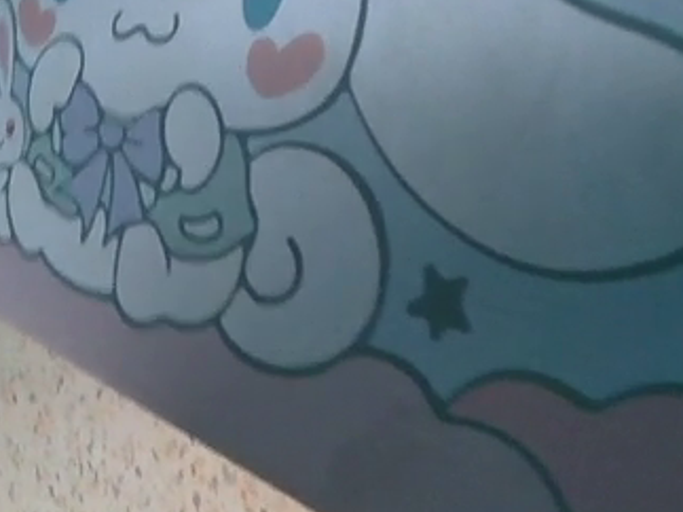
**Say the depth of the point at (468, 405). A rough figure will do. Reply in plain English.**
The camera is 66 mm from the point at (468, 405).

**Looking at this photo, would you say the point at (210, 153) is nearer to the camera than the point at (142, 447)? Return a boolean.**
true

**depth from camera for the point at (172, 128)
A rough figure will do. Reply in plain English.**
The depth is 87 mm.

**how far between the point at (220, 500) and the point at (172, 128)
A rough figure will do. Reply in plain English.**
roughly 114 mm

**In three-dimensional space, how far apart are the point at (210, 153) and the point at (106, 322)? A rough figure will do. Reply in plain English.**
24 mm

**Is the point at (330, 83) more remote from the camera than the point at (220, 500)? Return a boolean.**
false

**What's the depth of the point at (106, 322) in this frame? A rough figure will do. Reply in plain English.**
Depth: 91 mm.

